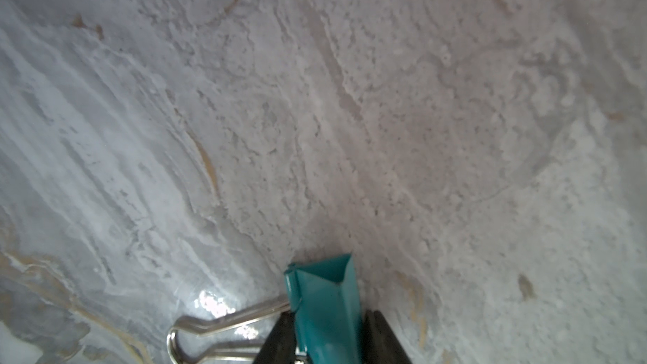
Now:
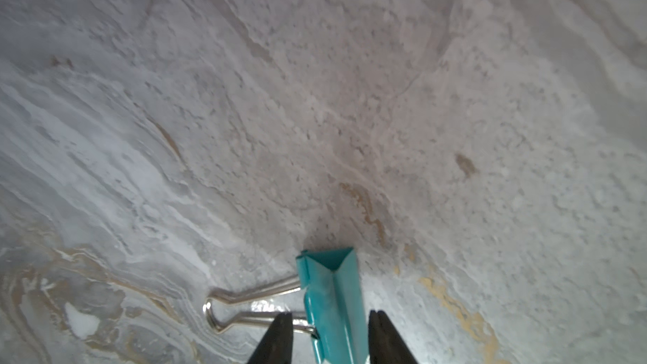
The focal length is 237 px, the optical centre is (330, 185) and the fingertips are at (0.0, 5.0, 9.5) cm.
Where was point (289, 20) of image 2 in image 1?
[392, 84]
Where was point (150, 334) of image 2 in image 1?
out of view
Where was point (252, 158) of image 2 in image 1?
[304, 216]
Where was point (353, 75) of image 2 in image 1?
[443, 164]
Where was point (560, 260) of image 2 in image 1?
out of view
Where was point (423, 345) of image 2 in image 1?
out of view
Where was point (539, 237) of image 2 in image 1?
out of view
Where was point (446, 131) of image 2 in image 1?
[518, 250]
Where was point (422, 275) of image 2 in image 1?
out of view
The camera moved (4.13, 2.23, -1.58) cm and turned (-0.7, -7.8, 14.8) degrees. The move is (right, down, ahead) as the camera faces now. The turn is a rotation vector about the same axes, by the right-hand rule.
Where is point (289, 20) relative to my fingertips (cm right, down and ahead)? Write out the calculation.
In image 1: (392, 84)
Lens distortion: small
With the camera's turn undone = (392, 84) rotated by (0.7, 7.8, -14.8) degrees = (398, 59)
Parallax in x = 398 − 289 = 109 px
Pixels from centre = 398 − 330 = 68 px
Depth = (focal length × move right − pixels from centre × move ahead) / parallax = (237 × 4.13 − 68 × (-1.58)) / 109 = (978.81 − (-107.44)) / 109 = 1086.25 / 109 = 10.0 cm
Right of the camera ≈ -1.8 cm
Down from the camera ≈ -6.5 cm
From the fingertips = (right, down, depth) − fingertips = (-1.8, -6.5, 10.0) − (0.0, 5.0, 9.5) = (-1.8, -11.5, 0.5) cm
Between the fingers? no
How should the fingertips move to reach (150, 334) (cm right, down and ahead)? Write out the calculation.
In image 1: out of view, so can't triangulate
Estimated depth ≈ 12.8 cm
Right of the camera ≈ -9.8 cm
Down from the camera ≈ 7.5 cm
From the fingertips = (right, down, depth) − fingertips = (-9.8, 7.5, 12.8) − (0.0, 5.0, 9.5) = (-9.8, 2.5, 3.3) cm
Between the fingers? no
